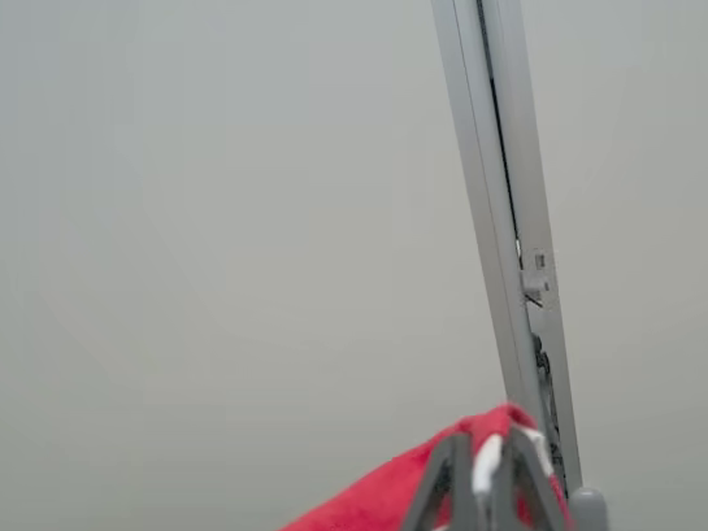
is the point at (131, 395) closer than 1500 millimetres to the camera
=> yes
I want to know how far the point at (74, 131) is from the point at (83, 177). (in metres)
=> Around 0.045 metres.
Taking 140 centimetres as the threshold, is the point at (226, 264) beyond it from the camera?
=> no
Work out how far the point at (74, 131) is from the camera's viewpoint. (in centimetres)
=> 71.2 centimetres from the camera.
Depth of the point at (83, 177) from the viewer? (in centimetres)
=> It's about 72.4 centimetres away.
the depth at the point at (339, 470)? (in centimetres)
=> Around 72.1 centimetres.
